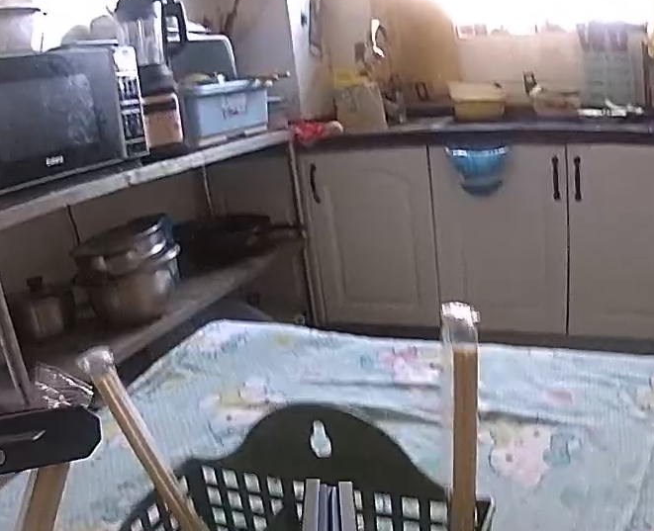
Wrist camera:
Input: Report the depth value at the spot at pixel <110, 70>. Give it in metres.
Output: The camera is separated from the spot at pixel <110, 70> by 1.231 metres.
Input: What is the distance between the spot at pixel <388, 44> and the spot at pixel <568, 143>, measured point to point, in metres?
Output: In the real scene, the spot at pixel <388, 44> and the spot at pixel <568, 143> are separated by 0.929 metres, point to point.
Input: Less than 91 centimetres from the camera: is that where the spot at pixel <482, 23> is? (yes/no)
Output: no
